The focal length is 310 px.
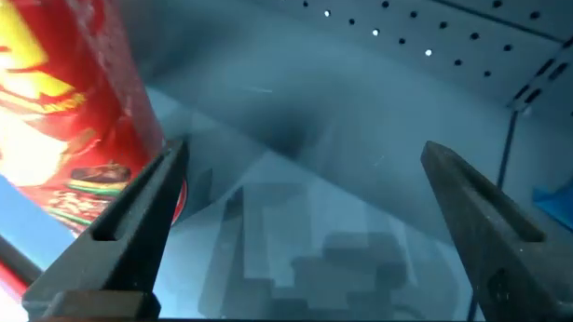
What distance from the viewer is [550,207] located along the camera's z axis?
0.674 ft

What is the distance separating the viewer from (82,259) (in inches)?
2.67

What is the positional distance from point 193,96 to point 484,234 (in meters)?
0.234

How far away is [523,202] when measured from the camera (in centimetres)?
20.9

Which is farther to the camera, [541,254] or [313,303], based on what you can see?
[313,303]

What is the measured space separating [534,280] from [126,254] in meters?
0.091

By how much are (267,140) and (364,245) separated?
0.104m

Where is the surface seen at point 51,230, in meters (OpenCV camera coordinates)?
(-0.142, 0.042, 0.183)

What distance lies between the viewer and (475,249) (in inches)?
3.38

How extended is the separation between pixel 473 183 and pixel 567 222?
168 mm

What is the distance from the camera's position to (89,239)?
73mm

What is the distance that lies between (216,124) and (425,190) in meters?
0.165

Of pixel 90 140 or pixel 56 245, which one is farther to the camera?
pixel 56 245

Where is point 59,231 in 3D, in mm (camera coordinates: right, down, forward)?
(-137, 43, 183)

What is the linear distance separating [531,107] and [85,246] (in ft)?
1.005

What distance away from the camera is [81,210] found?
0.126m

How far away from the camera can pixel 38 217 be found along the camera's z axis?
187 mm

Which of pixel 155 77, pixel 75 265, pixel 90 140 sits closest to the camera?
pixel 75 265

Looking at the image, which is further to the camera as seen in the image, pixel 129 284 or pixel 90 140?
pixel 90 140

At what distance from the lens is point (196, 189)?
21.8 cm

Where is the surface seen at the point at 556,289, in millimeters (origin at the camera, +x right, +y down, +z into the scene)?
(55, 26, 62)

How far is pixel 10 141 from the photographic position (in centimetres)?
9.3

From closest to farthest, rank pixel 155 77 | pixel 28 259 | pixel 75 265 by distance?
pixel 75 265 → pixel 28 259 → pixel 155 77
